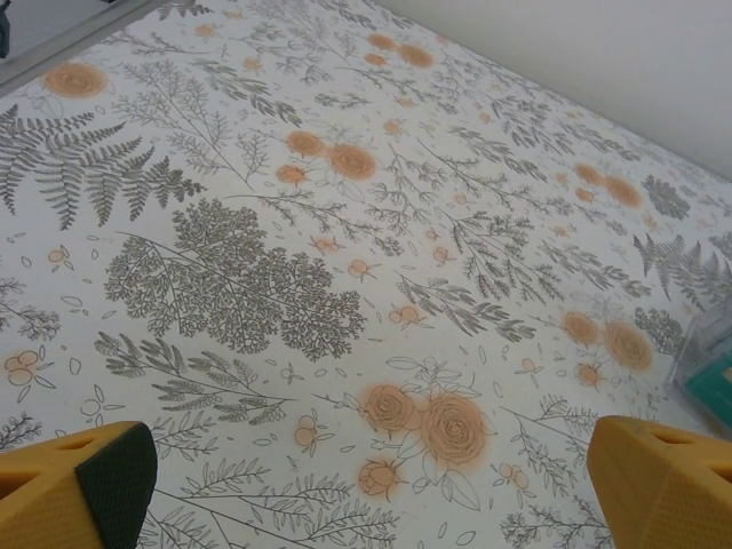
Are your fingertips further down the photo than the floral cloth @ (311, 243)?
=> Yes.
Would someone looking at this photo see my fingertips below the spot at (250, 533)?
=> No.
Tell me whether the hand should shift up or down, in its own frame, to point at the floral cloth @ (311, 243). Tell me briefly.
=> Go down.
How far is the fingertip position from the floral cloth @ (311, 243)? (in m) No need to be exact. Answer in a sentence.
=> The Euclidean distance from the gripper fingertips to the floral cloth @ (311, 243) is 0.23 m.
